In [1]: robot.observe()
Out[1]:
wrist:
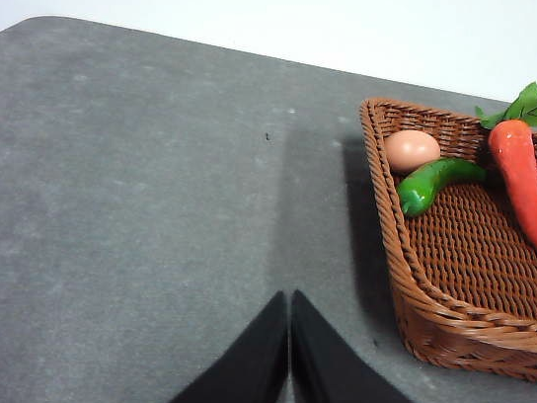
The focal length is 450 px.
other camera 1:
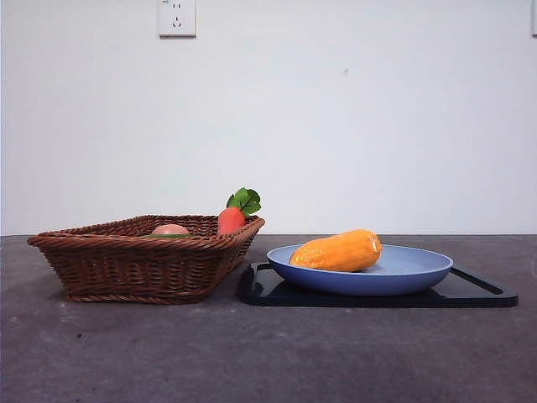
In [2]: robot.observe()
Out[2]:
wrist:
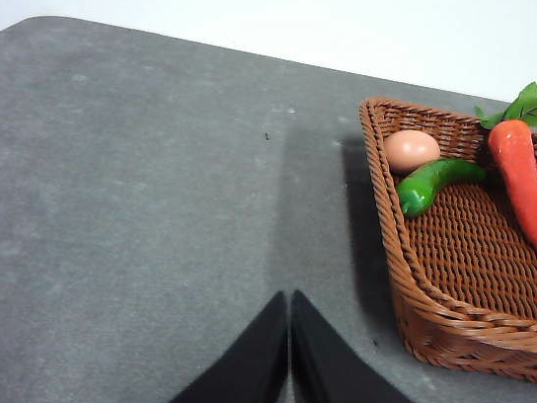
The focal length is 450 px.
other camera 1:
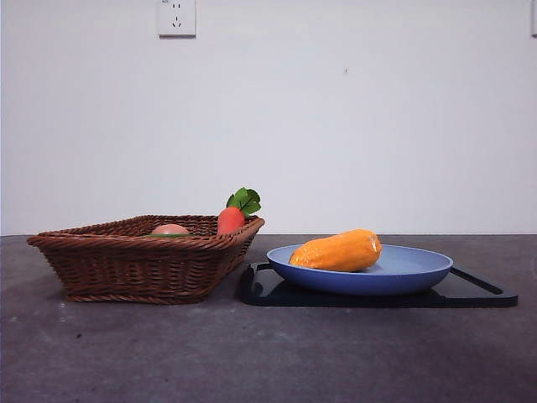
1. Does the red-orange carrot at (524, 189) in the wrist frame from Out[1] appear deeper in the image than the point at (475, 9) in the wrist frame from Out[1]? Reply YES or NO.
NO
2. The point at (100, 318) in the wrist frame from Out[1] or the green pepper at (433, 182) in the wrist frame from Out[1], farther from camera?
Depth comparison of the point at (100, 318) in the wrist frame from Out[1] and the green pepper at (433, 182) in the wrist frame from Out[1]: the farther is the green pepper at (433, 182) in the wrist frame from Out[1].
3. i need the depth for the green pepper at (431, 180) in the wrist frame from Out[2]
The camera depth at the green pepper at (431, 180) in the wrist frame from Out[2] is 36.9 cm.
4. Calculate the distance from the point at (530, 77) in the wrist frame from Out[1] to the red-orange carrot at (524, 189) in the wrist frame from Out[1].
Straight-line distance, the point at (530, 77) in the wrist frame from Out[1] to the red-orange carrot at (524, 189) in the wrist frame from Out[1]: 43.9 cm.
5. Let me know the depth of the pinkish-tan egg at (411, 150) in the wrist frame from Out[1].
The camera depth at the pinkish-tan egg at (411, 150) in the wrist frame from Out[1] is 41.0 cm.
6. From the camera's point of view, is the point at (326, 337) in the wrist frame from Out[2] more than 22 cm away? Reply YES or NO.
NO
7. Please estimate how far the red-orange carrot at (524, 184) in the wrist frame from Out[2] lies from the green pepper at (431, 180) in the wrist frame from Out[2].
Measured point to point, the red-orange carrot at (524, 184) in the wrist frame from Out[2] and the green pepper at (431, 180) in the wrist frame from Out[2] are 8.6 cm apart.
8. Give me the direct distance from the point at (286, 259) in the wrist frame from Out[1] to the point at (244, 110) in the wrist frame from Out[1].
The distance of the point at (286, 259) in the wrist frame from Out[1] from the point at (244, 110) in the wrist frame from Out[1] is about 24.9 cm.
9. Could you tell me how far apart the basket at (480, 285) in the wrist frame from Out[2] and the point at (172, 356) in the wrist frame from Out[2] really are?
The vector from the basket at (480, 285) in the wrist frame from Out[2] to the point at (172, 356) in the wrist frame from Out[2] has a length of 21.4 cm.
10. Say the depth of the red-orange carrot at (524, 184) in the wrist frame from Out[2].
From where the picture was taken, the red-orange carrot at (524, 184) in the wrist frame from Out[2] is about 37.9 cm away.
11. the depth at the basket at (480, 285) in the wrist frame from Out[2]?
The depth of the basket at (480, 285) in the wrist frame from Out[2] is 31.4 cm.
